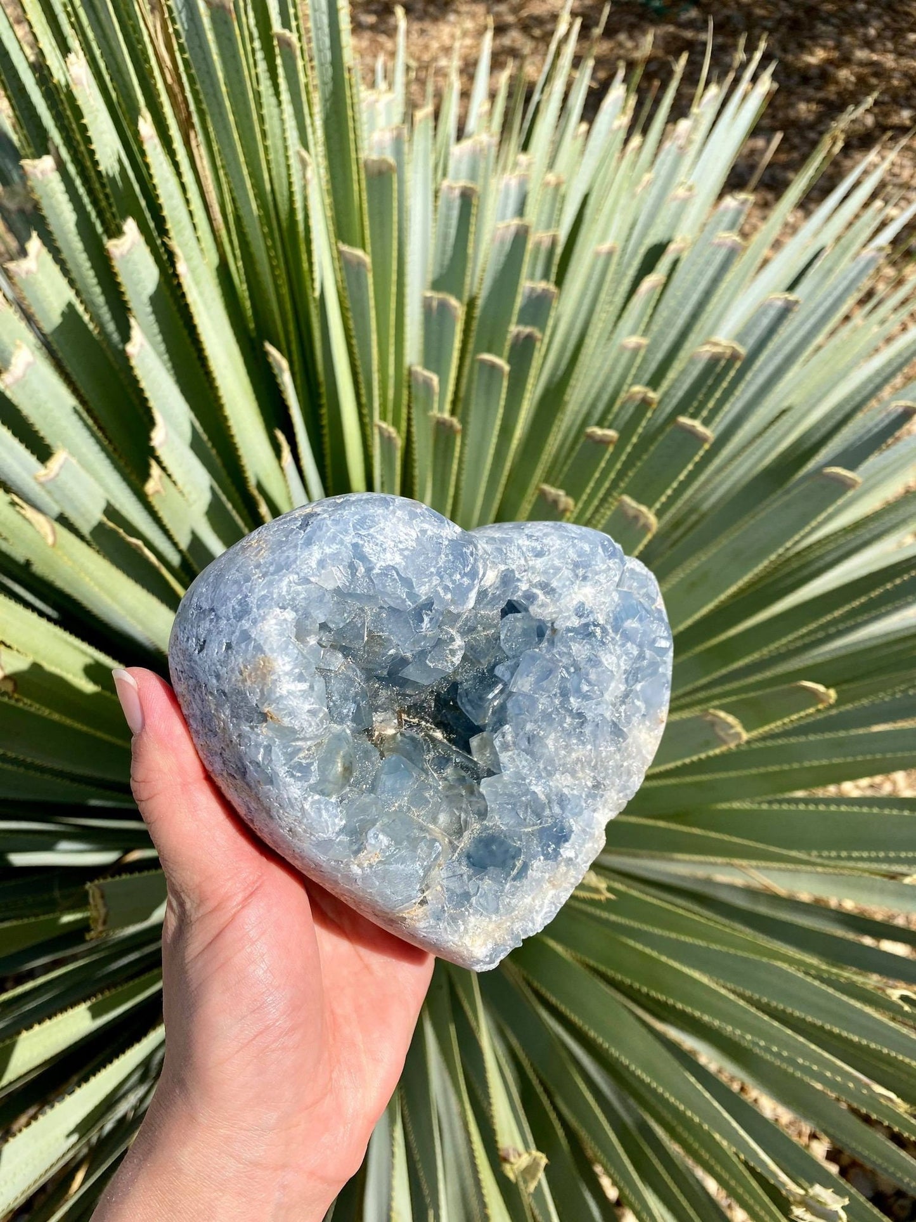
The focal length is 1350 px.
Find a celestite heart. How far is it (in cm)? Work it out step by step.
Position in the image: (425, 709)
Edge pixels: (176, 617), (638, 786)
Span in the image = √((638 - 176)² + (786 - 617)²) = 492 px
Real span ≈ 12.3 cm
Depth = focal length × real span / span in the image = 1350 × 12.3 / 492 = 33.8 cm
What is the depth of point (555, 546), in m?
0.354
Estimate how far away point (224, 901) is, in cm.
33.6
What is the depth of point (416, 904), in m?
0.335
